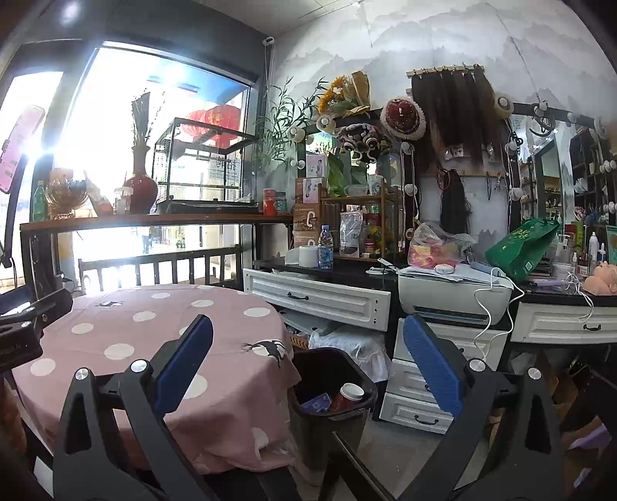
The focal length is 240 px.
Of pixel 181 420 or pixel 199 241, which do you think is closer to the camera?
pixel 181 420

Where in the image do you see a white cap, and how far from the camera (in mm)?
(349, 395), 515 mm

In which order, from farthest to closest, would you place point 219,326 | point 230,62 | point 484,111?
point 230,62 > point 484,111 > point 219,326

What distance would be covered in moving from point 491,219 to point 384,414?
40.53 inches

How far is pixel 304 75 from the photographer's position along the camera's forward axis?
1.45m

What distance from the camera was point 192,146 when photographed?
131.9 centimetres

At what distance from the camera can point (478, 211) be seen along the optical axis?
0.92 meters

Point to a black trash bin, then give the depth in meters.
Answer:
[332,418], 0.411 meters

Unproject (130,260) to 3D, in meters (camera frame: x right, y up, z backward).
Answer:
(-1.125, -0.068, -1.179)

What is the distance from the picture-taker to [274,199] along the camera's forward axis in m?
1.40

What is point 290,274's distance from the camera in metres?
1.06

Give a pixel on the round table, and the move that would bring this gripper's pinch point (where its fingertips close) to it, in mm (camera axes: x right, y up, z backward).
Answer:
(127, 339), offset (-386, -154, -236)

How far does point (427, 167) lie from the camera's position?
1018 millimetres

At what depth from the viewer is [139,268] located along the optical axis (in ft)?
4.05

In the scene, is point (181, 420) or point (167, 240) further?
point (167, 240)

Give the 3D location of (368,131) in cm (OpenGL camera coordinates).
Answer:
(28.9, 58.6, -104.6)

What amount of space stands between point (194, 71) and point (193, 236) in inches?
54.87

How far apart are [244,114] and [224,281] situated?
1.44 meters

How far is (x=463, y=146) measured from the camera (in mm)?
884

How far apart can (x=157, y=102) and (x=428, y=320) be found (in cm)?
177.3

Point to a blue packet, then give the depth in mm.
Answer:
[317, 403], 683 mm

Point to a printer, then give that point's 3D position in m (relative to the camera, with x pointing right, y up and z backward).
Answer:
(455, 299), at (0.461, -0.156, -0.639)
